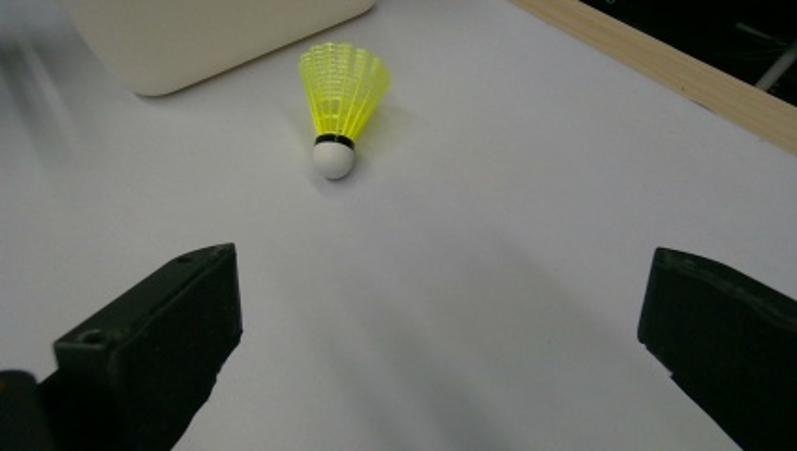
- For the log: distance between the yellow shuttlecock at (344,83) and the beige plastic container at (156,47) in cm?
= 14.2
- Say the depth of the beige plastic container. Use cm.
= 28.7
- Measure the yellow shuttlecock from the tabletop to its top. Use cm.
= 5.7
